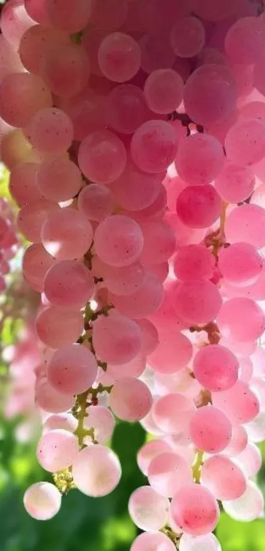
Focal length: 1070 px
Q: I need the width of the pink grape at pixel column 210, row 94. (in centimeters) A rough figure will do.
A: Best guess: 2 cm.
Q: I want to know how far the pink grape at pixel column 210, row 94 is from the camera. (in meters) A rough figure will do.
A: 0.33 m from the camera.
